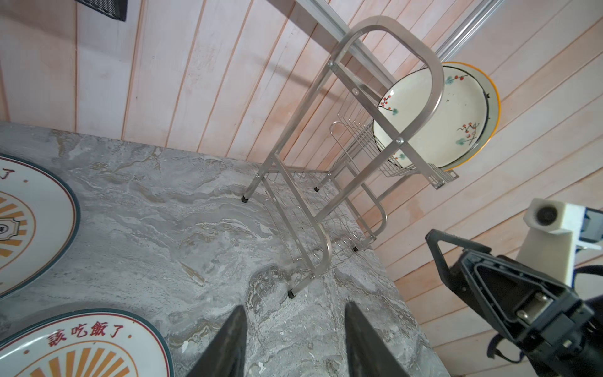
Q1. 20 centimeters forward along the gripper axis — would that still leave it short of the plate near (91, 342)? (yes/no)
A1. No.

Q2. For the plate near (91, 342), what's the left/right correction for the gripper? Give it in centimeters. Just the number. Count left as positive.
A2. +22.6

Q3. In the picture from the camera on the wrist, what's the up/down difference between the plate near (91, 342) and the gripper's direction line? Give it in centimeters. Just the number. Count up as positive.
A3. -15.5

